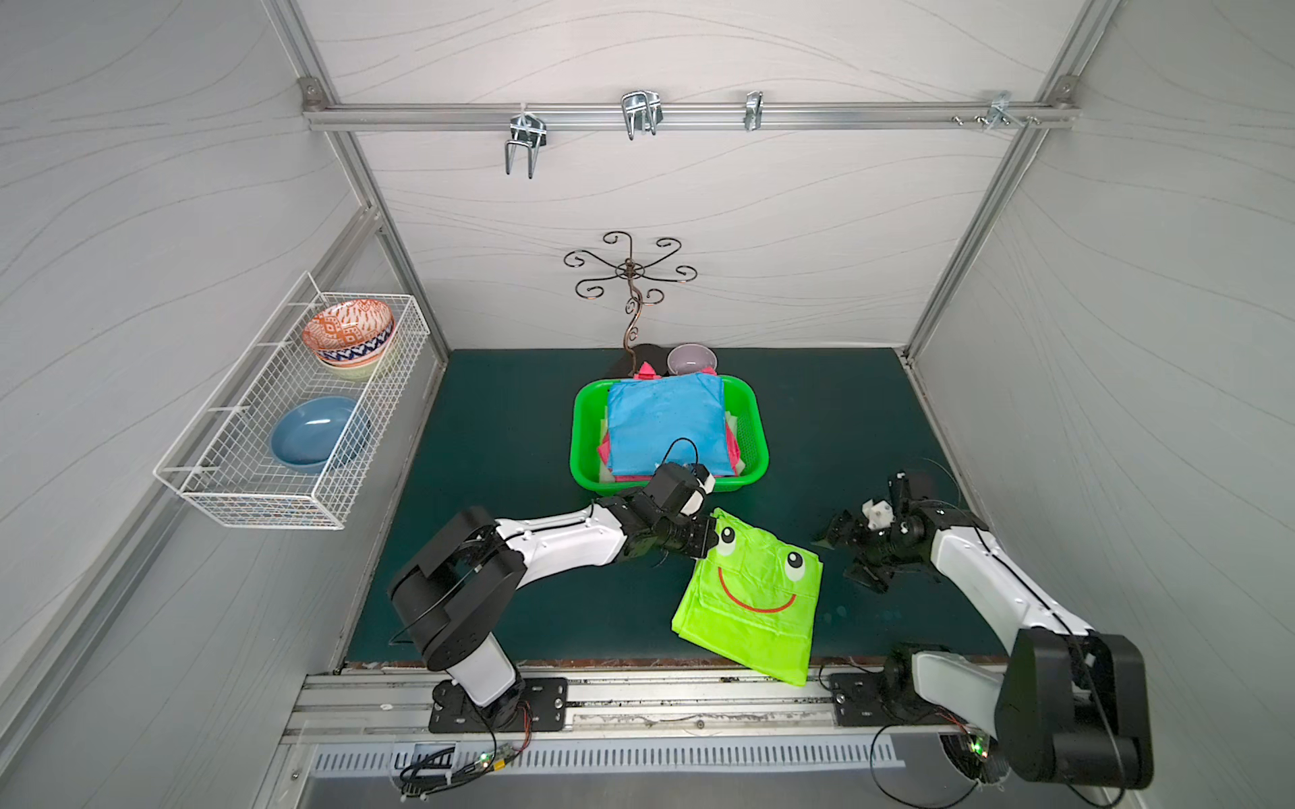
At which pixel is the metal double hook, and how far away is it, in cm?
(528, 129), 79.6 cm
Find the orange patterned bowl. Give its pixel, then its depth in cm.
(345, 333), 74.7 cm
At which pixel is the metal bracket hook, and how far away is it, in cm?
(998, 109), 77.8 cm
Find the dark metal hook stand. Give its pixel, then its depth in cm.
(591, 287), 87.3 cm
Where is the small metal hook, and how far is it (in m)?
(754, 114), 0.793 m
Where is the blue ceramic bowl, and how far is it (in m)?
(315, 433), 0.668 m
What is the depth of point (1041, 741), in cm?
41.0
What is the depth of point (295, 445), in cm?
65.8
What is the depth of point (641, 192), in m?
0.952
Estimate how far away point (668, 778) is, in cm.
70.1
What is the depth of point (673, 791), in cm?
69.2
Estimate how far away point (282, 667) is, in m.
0.728
